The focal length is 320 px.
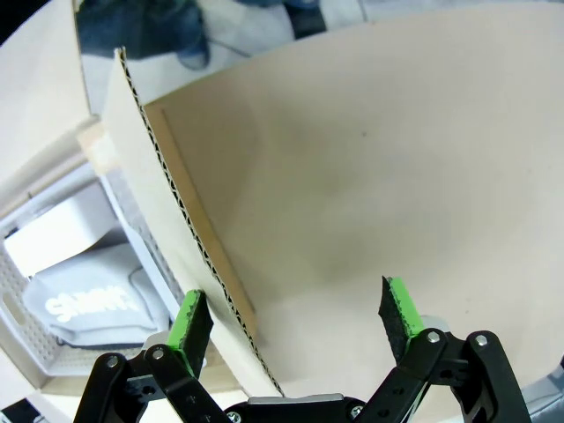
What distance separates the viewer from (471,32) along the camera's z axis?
0.734ft

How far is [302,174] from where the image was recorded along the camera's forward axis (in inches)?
11.45

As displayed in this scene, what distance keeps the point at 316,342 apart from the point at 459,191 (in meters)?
0.238

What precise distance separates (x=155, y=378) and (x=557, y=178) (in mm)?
408

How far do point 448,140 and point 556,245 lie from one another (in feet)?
0.724

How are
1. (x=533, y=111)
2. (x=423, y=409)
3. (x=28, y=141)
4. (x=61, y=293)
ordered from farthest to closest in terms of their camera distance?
1. (x=423, y=409)
2. (x=61, y=293)
3. (x=533, y=111)
4. (x=28, y=141)

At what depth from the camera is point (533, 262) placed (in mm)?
306

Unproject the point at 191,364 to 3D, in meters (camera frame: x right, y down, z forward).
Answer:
(-0.034, 0.055, 0.108)

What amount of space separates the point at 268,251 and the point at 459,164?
21.0cm

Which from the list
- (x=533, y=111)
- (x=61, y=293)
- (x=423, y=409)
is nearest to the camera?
(x=533, y=111)

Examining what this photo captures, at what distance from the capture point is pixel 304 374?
15.46 inches

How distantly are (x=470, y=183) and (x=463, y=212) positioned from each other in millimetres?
31

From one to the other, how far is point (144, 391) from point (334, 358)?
0.328 metres

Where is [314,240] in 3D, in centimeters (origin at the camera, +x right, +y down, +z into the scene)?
(3.1, 2.2, 31.5)

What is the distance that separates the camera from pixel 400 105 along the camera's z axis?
0.258 m

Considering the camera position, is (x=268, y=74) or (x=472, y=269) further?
(x=472, y=269)

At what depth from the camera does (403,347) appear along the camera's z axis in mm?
105

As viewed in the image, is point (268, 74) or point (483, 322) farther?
point (483, 322)

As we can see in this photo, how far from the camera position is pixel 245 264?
13.05 inches

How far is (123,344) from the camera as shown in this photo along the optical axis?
1.047ft

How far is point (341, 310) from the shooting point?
346 mm

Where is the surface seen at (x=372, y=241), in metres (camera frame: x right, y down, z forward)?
(0.090, 0.024, 0.311)

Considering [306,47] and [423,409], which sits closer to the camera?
[306,47]
